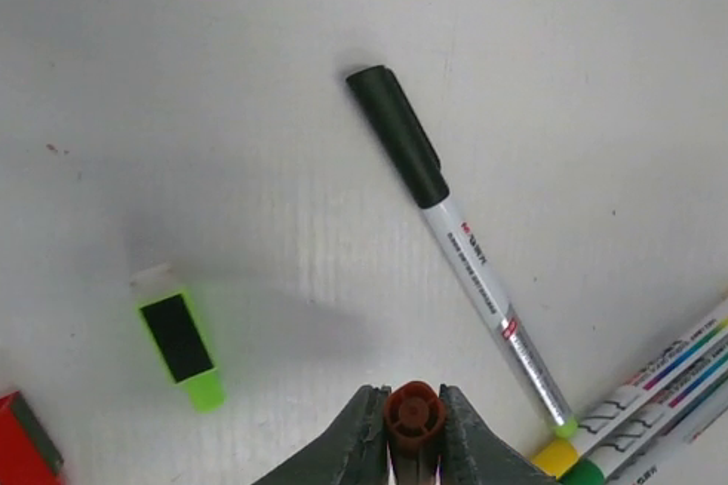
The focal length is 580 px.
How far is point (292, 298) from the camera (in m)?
0.170
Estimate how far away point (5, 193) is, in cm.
13.7
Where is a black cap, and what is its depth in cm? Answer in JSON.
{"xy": [375, 88], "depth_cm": 15.5}
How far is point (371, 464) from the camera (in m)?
0.092
